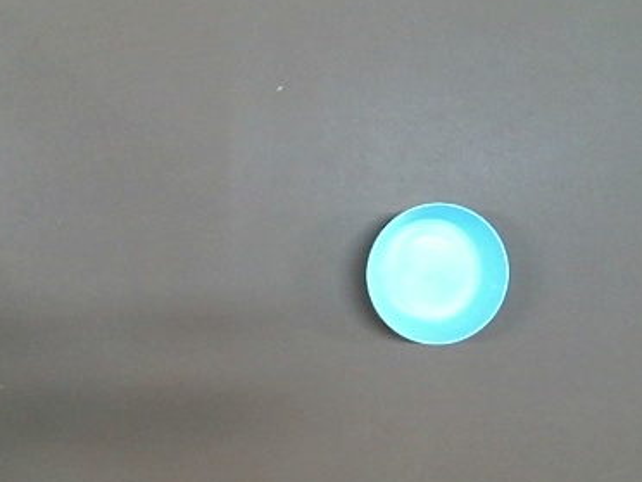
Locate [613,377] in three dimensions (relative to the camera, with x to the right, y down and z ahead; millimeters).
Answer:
(269, 126, 616)

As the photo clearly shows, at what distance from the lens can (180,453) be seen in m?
0.61

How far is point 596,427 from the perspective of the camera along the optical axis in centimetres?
61.7

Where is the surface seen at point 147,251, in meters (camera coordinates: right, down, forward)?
(-0.160, 0.010, 0.610)

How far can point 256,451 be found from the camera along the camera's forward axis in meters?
0.61

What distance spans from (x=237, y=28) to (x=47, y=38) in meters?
0.17

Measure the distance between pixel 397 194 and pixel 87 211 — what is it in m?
0.28

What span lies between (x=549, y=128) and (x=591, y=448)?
29.6 cm

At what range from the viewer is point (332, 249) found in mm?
611

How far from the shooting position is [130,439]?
24.16 inches

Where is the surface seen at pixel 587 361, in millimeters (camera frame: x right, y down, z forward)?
(245, 111, 615)

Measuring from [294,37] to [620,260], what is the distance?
35.5cm

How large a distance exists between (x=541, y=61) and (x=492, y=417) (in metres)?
0.32

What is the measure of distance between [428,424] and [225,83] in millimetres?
362

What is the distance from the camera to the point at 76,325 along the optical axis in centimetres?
61.1

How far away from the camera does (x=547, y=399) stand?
61.6 centimetres

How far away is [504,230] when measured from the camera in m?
0.61

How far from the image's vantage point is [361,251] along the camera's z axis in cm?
61.1
